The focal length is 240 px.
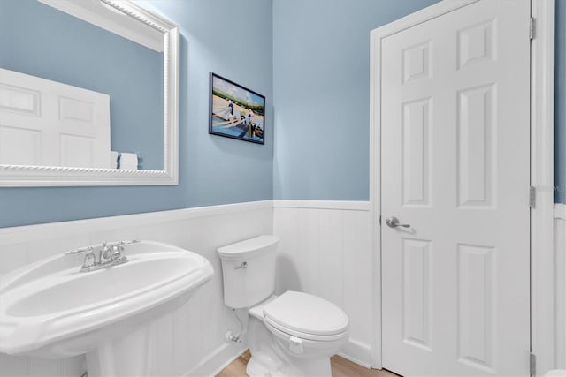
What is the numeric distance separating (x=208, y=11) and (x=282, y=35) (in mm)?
674

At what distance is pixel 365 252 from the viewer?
1563 millimetres

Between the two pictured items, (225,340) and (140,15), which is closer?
(140,15)

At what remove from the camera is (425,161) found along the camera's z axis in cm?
138

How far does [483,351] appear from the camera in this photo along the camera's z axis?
1221 mm

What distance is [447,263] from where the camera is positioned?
4.29ft

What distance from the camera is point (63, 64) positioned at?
0.93m

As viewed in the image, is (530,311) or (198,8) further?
(198,8)

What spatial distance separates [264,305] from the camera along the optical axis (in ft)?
4.71

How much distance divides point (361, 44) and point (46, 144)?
1708mm

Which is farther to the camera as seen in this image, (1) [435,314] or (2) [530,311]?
(1) [435,314]

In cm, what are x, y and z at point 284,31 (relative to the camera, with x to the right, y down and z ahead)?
(1, -124, 192)

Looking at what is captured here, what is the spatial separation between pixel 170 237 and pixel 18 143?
0.66 meters

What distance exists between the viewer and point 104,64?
103 centimetres

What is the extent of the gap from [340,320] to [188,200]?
1.00 m

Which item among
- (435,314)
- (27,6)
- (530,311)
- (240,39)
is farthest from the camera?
(240,39)

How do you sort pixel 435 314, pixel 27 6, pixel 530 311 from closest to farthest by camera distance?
pixel 27 6 < pixel 530 311 < pixel 435 314

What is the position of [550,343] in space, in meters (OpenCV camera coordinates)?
(1.13, 0.66, 1.03)

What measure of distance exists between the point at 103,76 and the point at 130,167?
0.39 metres

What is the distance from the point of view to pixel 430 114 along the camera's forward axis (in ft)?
4.44

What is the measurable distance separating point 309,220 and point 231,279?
27.2 inches

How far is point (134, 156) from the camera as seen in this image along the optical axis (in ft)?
3.68

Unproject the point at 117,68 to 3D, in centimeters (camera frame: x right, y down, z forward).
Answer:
(-73, -53, 107)
